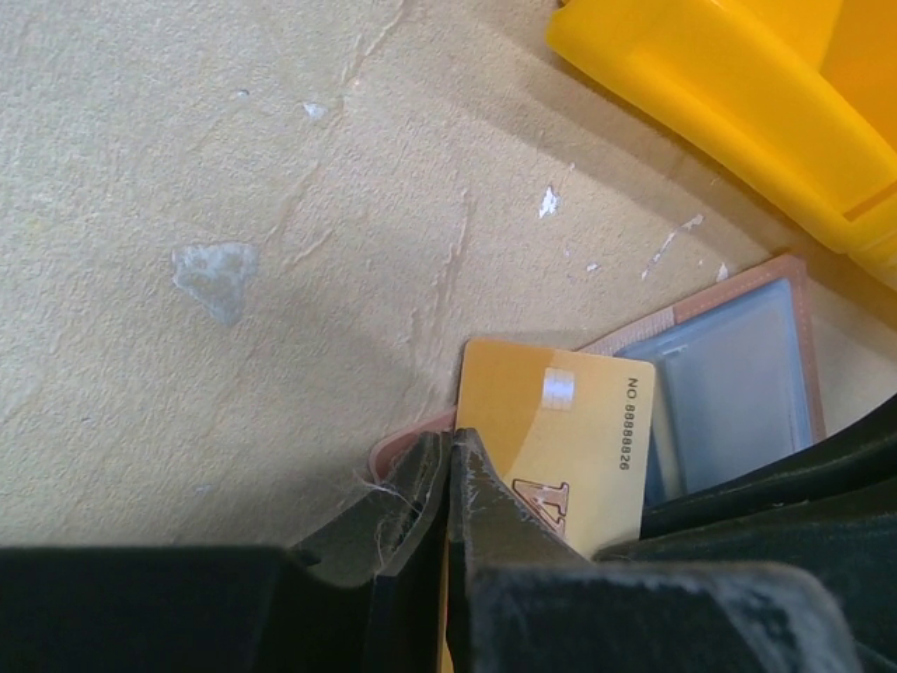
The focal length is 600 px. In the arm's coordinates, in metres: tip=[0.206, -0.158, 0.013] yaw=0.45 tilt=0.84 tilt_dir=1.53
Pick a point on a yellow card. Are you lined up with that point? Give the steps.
Yellow card: pixel (554, 405)
Going straight down, the gripper lands at: (437, 436)
Error right in the picture ≈ 0.027 m
Error up in the picture ≈ 0.008 m
Picture right, in the arm's axes = (cos(yaw), sin(yaw)) = (cos(0.45), sin(0.45)) = (0.900, 0.435)
Picture up, in the arm's axes = (-sin(yaw), cos(yaw)) = (-0.435, 0.900)
Move = error right * picture right + error up * picture up = 0.027 * (0.900, 0.435) + 0.008 * (-0.435, 0.900) = (0.021, 0.019) m
Goal = tip + move = (0.206, -0.158) + (0.021, 0.019) = (0.227, -0.139) m
Length of the move = sqrt(0.021^2 + 0.019^2) = 0.028 m
Lined up (within 0.02 m)? 0.028 >= 0.02, so no
